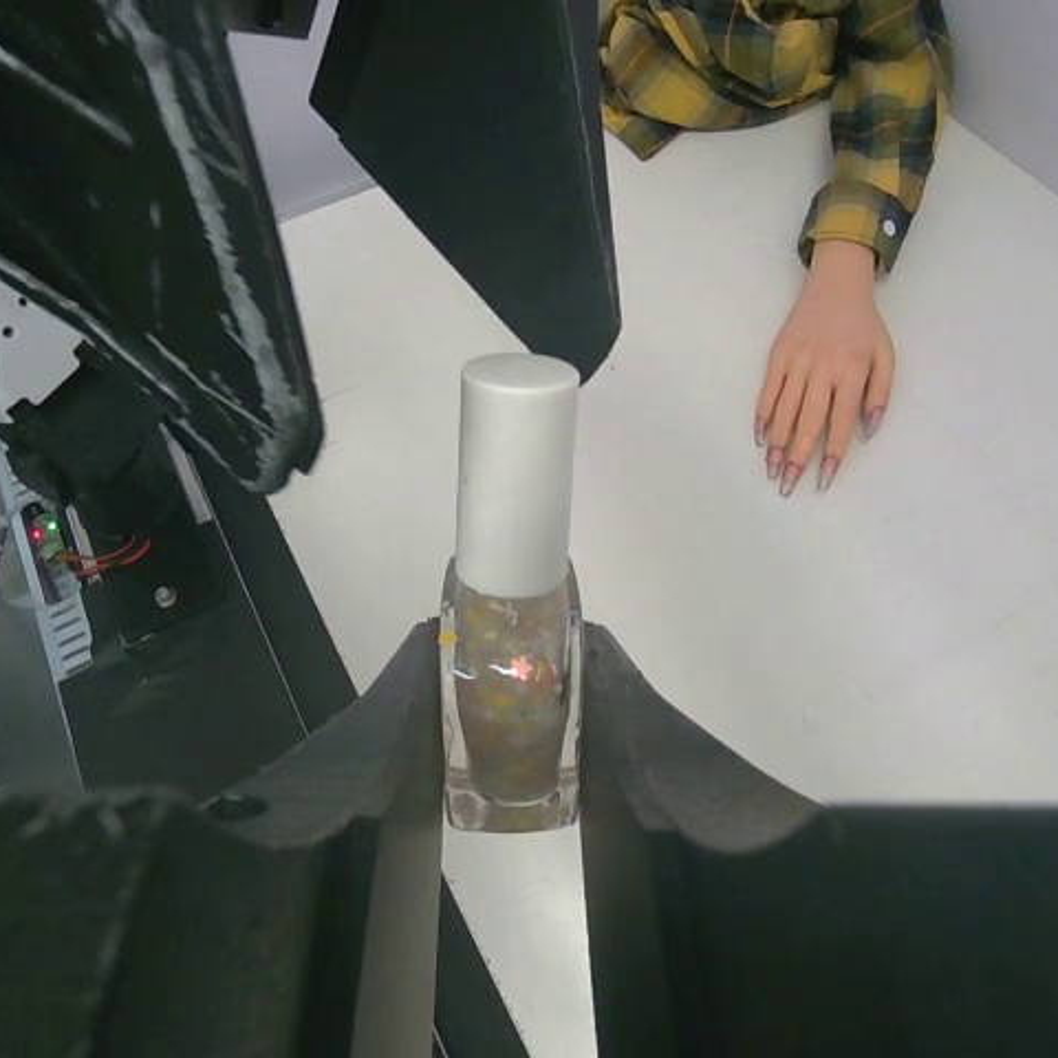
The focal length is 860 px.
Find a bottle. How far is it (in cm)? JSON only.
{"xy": [512, 622], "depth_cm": 11.9}
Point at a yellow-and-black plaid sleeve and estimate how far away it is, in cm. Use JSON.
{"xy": [895, 45], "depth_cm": 73.9}
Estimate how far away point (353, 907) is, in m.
0.064
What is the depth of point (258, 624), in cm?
55.6
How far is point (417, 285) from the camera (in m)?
0.709
